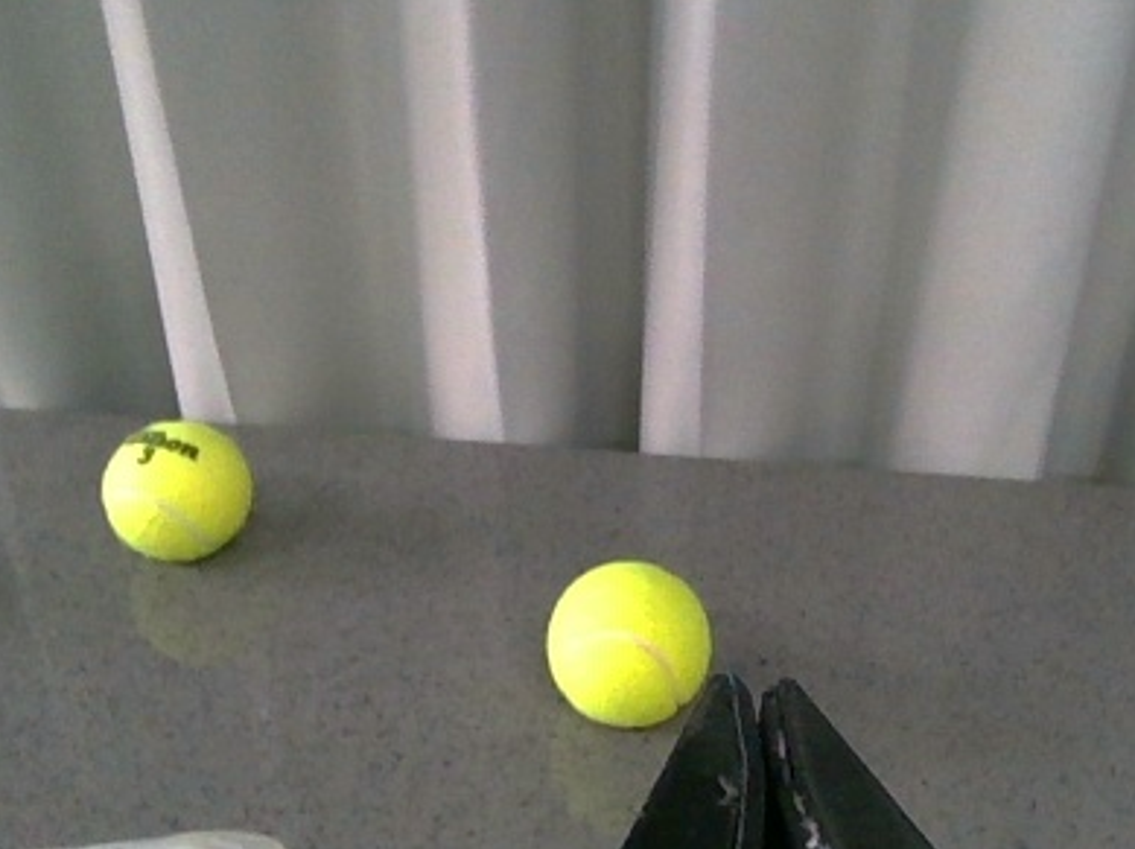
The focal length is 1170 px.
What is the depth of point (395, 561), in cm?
58.3
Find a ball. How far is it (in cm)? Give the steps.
Location: (628, 631)
Edge pixels: (628, 561), (628, 727)
Apparent span = 727 - 561 = 166 px
Actual span ≈ 6.7 cm
Distance = focal length * actual span / apparent span = 1170 * 6.7 / 166 = 47.2 cm
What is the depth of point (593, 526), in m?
0.616
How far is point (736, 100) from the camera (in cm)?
57.1
